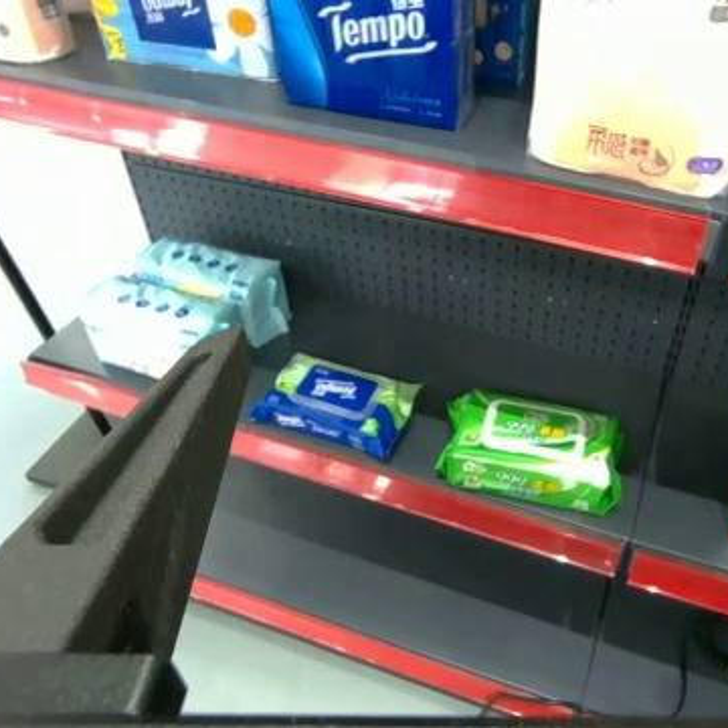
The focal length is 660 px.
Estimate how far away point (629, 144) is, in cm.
44.1
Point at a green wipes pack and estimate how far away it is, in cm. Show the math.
Pixel: (532, 449)
Edges: (452, 434), (615, 468)
Apparent span = √((615 − 452)² + (468 − 434)²) = 167 px
Actual span ≈ 17.4 cm
Distance = focal length × actual span ÷ apparent span = 660 × 17.4 ÷ 167 = 68.8 cm
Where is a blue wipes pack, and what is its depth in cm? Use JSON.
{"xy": [334, 397], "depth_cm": 76.6}
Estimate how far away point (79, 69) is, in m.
0.581
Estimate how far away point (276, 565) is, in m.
1.026
